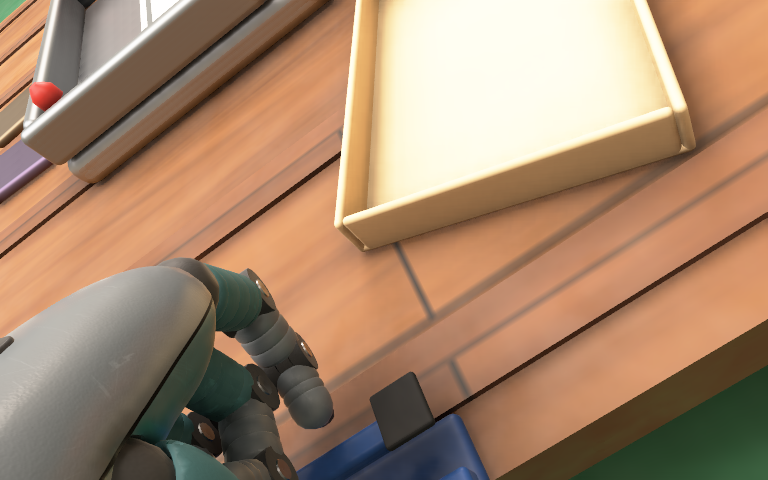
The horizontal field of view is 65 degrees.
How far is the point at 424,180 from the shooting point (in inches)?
9.88

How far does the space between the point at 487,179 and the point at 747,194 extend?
79 mm

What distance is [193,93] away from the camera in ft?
1.30

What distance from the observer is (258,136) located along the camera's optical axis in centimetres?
34.7

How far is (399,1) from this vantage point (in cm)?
33.8

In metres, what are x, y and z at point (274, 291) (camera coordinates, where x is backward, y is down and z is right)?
(-0.269, 0.023, -0.049)

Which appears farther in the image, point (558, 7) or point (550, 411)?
point (558, 7)

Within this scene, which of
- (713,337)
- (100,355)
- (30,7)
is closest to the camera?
(100,355)

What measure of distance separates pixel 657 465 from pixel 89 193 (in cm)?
39.2

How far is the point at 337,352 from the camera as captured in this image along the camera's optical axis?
0.759 ft

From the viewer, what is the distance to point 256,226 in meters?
0.30

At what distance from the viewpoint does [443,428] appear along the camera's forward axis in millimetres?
186

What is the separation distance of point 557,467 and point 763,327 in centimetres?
7.1

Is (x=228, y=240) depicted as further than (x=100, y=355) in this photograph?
Yes

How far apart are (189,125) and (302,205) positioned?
15.3cm

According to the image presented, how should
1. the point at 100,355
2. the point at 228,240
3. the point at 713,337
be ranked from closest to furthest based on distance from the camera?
1. the point at 100,355
2. the point at 713,337
3. the point at 228,240

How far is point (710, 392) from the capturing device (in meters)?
0.18

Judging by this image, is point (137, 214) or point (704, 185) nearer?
point (704, 185)

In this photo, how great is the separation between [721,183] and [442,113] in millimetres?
120

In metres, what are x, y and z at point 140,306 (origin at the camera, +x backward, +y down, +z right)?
(-0.112, 0.012, -0.045)

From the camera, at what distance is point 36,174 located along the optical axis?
1.604ft

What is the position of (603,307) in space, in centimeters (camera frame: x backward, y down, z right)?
(-18.3, 2.0, 6.7)

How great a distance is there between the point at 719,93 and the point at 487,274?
3.92 inches
